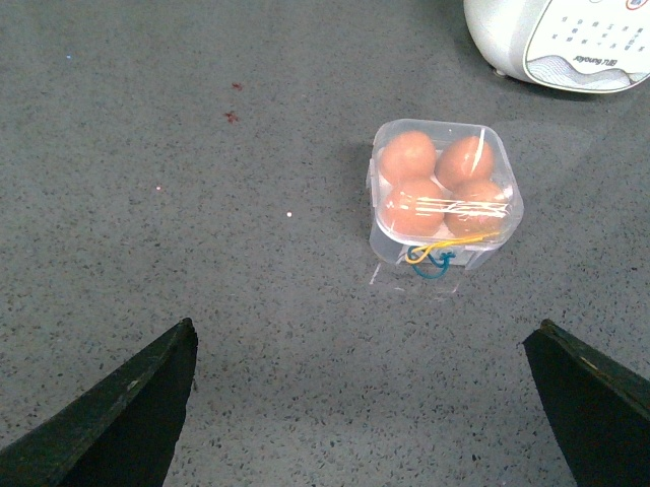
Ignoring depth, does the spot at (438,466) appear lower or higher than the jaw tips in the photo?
lower

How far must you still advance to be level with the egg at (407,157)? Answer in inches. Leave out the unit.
8.0

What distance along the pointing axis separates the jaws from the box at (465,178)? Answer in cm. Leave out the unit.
20.1

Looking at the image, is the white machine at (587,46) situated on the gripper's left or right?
right

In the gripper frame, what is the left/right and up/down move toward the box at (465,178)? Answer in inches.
right: 3.7 and down: 1.3

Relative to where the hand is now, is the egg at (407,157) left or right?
right

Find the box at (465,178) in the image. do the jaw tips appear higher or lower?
lower

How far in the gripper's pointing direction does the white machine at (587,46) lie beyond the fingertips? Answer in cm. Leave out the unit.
35.5

